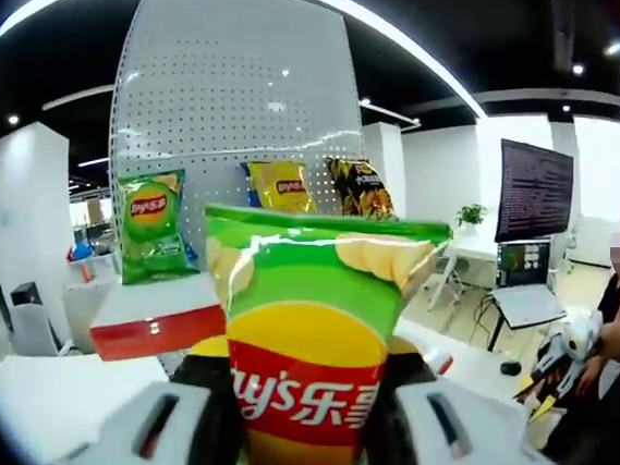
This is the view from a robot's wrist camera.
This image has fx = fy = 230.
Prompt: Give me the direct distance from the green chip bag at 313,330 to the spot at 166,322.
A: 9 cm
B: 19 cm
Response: B: 19 cm

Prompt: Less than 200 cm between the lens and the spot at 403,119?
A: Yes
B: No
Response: B: No

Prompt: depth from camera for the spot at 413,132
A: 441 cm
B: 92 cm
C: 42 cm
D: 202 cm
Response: A: 441 cm

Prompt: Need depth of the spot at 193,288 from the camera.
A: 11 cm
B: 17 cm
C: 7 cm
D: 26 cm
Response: D: 26 cm

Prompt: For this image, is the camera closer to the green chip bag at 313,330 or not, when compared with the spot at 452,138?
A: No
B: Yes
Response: B: Yes

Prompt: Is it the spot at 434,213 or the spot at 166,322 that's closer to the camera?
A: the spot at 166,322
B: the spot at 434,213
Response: A: the spot at 166,322

